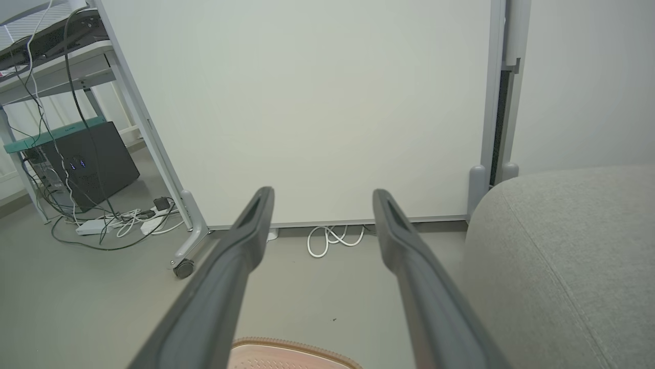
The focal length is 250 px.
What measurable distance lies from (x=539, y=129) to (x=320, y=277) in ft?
2.314

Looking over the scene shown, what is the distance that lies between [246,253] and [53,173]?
2.055 meters

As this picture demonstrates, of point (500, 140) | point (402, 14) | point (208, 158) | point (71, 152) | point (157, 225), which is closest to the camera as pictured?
point (402, 14)

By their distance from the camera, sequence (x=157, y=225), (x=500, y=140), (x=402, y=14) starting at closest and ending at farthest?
1. (x=402, y=14)
2. (x=500, y=140)
3. (x=157, y=225)

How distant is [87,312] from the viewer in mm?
791

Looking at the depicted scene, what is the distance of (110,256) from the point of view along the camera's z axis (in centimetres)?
106.7

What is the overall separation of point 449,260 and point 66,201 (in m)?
2.119

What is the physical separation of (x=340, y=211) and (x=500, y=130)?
0.506m

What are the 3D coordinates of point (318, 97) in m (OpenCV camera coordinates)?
(-0.018, -0.229, 0.668)

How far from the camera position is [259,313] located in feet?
2.225

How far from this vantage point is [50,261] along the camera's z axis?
1.112 meters

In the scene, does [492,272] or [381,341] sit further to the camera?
[381,341]

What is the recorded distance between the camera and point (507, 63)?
55.7 cm

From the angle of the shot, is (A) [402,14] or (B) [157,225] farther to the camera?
(B) [157,225]

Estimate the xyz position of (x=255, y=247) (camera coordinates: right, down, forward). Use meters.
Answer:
(-0.024, 0.022, 0.087)

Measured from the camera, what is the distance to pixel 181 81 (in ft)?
2.340

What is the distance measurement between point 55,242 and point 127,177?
2.491 feet

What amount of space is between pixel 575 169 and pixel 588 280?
0.855ft

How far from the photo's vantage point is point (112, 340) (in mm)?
680

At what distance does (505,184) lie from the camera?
0.424 m

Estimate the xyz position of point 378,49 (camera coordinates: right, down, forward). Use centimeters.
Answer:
(12.7, -31.7, 58.8)

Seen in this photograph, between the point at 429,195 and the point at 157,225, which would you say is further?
the point at 157,225

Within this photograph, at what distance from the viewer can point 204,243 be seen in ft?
3.321
